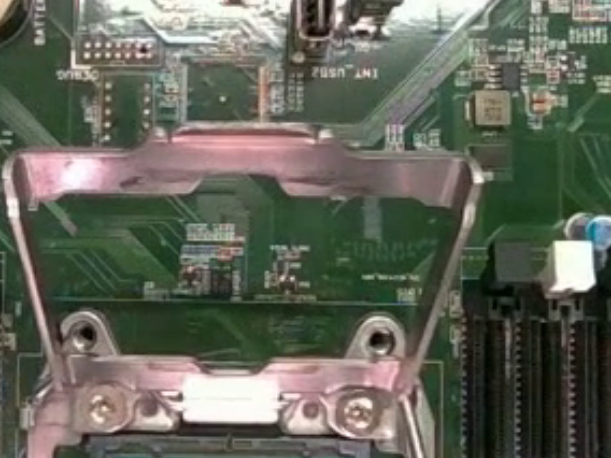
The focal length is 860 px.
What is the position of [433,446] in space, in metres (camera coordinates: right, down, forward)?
(0.023, 0.040, 0.163)

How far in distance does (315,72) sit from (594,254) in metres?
0.060

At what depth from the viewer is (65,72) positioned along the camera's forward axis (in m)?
0.160

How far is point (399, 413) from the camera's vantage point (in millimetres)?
161

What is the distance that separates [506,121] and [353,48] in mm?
32

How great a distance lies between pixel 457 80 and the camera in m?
0.169

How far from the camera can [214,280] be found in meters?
0.162

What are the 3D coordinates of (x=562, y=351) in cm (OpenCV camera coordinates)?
(4.6, 2.2, 16.4)

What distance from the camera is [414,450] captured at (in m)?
0.162

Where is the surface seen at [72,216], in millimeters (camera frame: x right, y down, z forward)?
(-45, -2, 159)

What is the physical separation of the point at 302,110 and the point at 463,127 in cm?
3.1

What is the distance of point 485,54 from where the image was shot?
0.170 metres

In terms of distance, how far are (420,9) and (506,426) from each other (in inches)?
3.15

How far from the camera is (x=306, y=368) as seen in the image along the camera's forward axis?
159mm

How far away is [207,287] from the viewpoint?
0.162 meters

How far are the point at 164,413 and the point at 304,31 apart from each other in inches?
2.92

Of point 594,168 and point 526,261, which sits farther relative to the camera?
point 594,168

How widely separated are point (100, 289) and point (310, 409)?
45 mm

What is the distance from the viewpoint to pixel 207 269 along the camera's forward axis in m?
0.162
